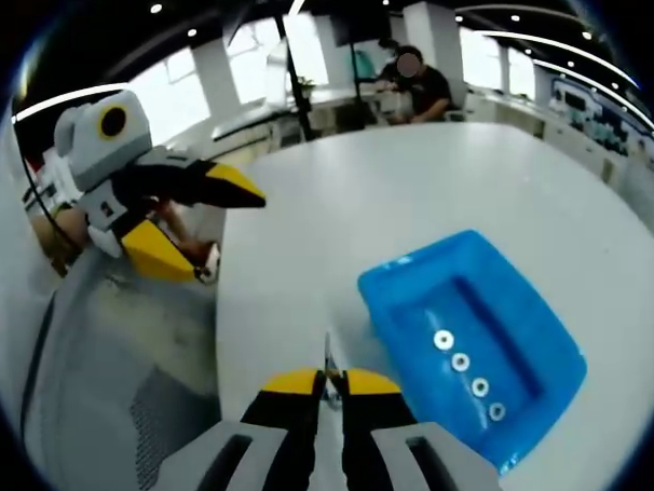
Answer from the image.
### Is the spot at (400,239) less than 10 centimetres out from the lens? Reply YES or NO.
NO

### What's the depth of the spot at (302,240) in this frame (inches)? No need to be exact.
The spot at (302,240) lies at roughly 11 inches from the camera.

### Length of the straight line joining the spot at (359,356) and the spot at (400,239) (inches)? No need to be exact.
distance from the spot at (359,356) to the spot at (400,239) is roughly 6 inches

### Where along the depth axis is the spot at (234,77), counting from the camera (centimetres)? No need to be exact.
The z-distance from the camera to the spot at (234,77) is 286 centimetres.

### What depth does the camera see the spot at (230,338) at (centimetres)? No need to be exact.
Along the camera's viewing axis, the spot at (230,338) is 20 centimetres out.

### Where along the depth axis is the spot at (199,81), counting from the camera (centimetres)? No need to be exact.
Measured from the camera, the spot at (199,81) is 270 centimetres away.

